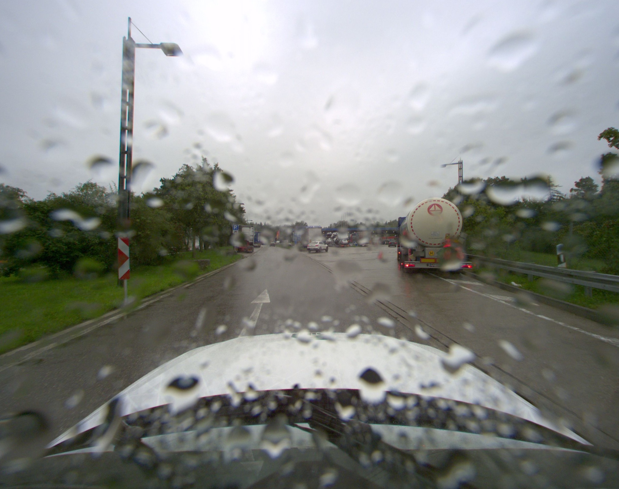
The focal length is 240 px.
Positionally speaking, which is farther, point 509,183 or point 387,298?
point 509,183

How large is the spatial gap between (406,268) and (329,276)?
10.4 feet

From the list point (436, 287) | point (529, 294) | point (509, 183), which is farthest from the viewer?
point (509, 183)

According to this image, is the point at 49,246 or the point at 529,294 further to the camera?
the point at 49,246

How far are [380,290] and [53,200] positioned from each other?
14.5 meters

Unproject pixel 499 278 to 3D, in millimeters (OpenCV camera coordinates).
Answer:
(6482, 1139, 8400)

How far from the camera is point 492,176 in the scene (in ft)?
144

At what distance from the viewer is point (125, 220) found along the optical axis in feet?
39.4

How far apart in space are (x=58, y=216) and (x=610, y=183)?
22.4 metres

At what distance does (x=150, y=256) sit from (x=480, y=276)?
10808 millimetres

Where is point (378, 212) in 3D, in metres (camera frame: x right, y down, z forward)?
(3.02, -1.36, 10.65)

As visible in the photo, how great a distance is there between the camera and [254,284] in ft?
29.5

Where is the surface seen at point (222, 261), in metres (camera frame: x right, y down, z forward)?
(-6.34, 1.25, 17.96)

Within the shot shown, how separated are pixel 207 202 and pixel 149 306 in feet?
52.5

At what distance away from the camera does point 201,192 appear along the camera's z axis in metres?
19.8

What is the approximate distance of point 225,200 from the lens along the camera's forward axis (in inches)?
763

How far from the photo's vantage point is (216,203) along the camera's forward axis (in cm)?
1966

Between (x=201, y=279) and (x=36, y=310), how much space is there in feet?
18.9

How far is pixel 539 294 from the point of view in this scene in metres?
6.06

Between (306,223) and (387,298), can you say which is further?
(306,223)

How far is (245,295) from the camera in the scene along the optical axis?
7036 millimetres

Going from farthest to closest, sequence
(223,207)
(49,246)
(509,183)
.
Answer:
(509,183), (223,207), (49,246)

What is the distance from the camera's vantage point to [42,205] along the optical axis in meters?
10.6
